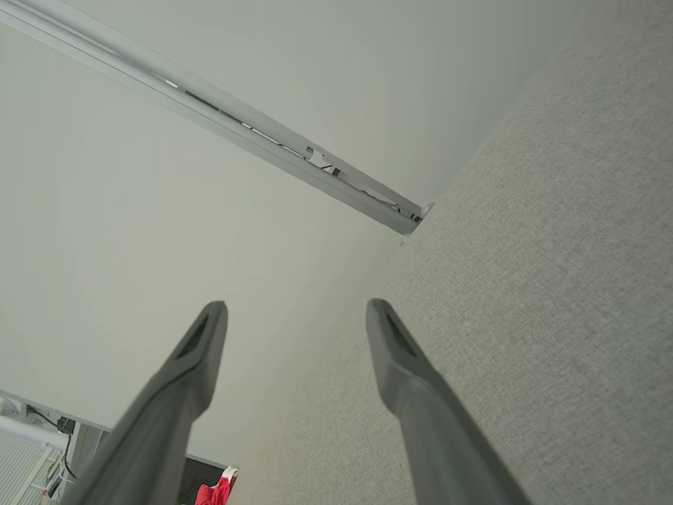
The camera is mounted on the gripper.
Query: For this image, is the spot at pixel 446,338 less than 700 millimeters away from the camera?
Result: yes
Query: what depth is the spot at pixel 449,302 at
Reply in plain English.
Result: 294 millimeters from the camera.
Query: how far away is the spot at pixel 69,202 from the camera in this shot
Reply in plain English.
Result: Its depth is about 637 millimeters.
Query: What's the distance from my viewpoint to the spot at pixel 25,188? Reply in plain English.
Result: The depth is 611 millimeters.
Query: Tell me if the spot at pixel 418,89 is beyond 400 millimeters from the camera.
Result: yes
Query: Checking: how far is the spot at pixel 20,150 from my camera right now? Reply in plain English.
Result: It's about 577 millimeters away.
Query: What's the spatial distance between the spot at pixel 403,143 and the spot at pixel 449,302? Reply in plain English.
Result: Roughly 432 millimeters in a straight line.
